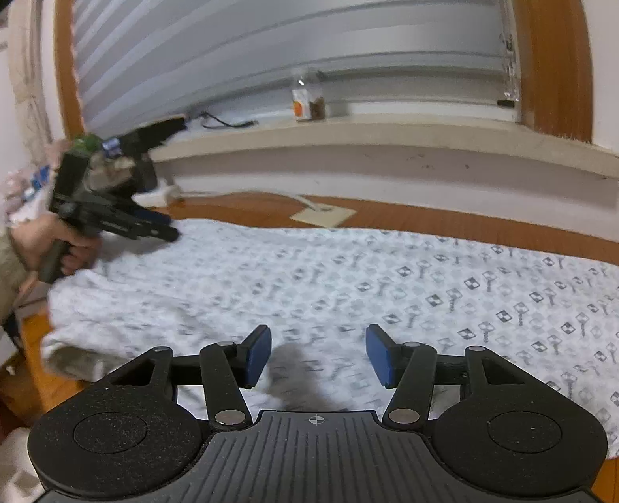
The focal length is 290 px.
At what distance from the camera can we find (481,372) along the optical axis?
0.070 meters

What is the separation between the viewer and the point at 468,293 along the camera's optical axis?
0.720 feet

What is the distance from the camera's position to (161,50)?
0.518 meters

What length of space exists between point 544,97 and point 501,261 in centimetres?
18.7

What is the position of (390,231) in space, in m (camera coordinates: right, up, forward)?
(0.084, 0.021, 0.306)

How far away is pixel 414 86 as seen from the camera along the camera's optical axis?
1.164ft

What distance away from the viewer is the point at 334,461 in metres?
0.044

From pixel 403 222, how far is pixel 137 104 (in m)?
0.743

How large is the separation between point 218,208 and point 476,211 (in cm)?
38.8

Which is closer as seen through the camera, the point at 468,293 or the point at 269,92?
the point at 468,293

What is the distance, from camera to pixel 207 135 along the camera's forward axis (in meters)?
0.448

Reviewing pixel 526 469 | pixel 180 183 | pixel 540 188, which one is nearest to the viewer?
pixel 526 469

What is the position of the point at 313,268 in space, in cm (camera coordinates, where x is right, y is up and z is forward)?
(0.4, -1.5, 27.7)

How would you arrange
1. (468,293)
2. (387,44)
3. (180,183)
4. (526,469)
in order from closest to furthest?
(526,469), (468,293), (387,44), (180,183)

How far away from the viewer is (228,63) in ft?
1.498

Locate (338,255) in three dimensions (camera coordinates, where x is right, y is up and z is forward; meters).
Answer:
(0.027, -0.004, 0.286)

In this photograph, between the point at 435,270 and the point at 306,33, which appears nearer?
the point at 435,270

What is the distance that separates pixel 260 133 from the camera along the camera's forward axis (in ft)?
1.255

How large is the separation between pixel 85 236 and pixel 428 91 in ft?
1.624

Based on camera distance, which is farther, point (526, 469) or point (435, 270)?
point (435, 270)

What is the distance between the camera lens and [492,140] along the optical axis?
0.249 meters

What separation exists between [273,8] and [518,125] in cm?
40.5

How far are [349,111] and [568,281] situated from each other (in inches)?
15.02
